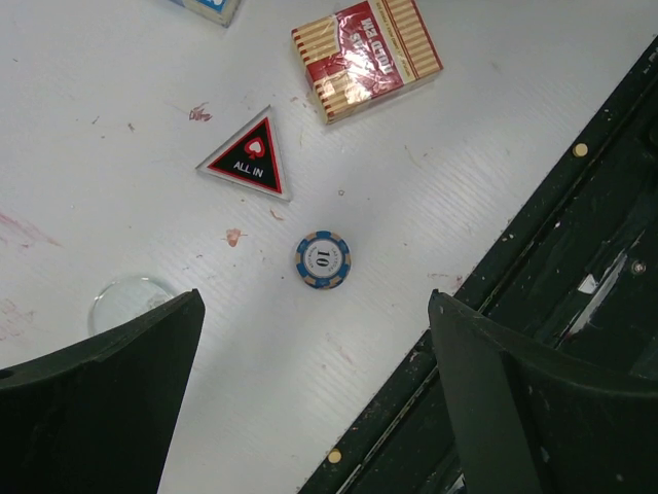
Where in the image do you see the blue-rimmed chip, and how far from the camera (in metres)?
[322,259], 0.297 metres

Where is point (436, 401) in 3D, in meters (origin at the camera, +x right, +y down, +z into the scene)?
(0.081, 0.116, 0.311)

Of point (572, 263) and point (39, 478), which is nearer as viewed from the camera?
point (39, 478)

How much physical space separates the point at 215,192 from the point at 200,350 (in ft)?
0.378

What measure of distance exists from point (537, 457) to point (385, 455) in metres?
0.265

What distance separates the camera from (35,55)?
279 mm

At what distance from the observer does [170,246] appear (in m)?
0.290

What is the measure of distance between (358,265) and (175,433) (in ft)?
0.600

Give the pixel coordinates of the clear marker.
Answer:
[128, 302]

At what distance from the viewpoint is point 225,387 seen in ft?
0.969

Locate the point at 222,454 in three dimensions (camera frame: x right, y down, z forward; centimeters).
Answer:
(-8.1, 15.0, 29.6)

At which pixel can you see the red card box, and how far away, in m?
[367,60], 0.279 m

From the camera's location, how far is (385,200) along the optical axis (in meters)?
0.303

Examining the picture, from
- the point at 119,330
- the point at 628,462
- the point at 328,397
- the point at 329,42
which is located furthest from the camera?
the point at 328,397

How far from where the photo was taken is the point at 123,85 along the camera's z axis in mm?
284

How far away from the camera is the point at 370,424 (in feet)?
1.009

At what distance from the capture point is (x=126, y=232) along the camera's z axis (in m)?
0.287

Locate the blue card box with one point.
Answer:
[210, 9]

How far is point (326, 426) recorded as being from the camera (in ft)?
0.992

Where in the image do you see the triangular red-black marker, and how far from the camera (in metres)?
(246,160), 0.287 metres

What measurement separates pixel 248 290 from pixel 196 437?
0.377 ft

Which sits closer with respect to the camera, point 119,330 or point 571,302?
point 119,330
